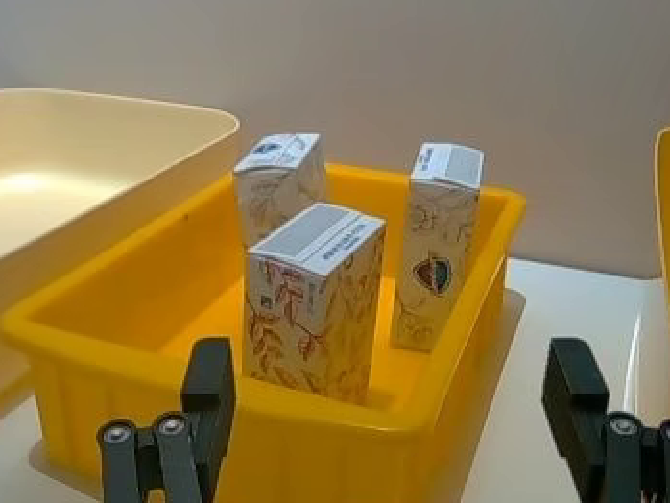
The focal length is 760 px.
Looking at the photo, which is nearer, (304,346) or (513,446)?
(304,346)

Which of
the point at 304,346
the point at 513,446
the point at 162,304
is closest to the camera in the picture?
the point at 304,346

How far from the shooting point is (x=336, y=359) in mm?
311

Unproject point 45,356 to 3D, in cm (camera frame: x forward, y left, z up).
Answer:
(29.0, 11.0, -4.0)

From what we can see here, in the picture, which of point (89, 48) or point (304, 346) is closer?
point (304, 346)

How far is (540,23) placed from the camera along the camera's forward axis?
46.7 centimetres

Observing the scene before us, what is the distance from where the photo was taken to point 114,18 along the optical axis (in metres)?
0.582

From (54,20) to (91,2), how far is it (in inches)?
1.66

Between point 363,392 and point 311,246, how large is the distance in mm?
97

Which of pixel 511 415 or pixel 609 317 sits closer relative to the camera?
pixel 511 415

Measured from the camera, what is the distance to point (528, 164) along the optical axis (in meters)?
0.507

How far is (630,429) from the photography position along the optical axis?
0.150 m

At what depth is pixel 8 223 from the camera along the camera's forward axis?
1.884ft

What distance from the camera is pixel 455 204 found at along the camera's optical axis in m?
0.369

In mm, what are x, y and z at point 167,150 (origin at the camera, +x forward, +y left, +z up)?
(596, 132, 80)

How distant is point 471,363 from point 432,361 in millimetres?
105

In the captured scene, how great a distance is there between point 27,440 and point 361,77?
12.45 inches

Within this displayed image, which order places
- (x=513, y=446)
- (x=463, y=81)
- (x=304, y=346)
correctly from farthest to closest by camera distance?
(x=463, y=81) > (x=513, y=446) > (x=304, y=346)

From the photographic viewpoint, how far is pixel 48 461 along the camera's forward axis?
33.6cm

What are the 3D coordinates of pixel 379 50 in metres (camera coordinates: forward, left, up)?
(0.513, -0.030, 0.138)

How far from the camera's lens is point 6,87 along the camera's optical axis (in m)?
0.652

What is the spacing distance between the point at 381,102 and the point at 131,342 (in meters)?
0.250

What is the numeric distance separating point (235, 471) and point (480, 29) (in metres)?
0.327
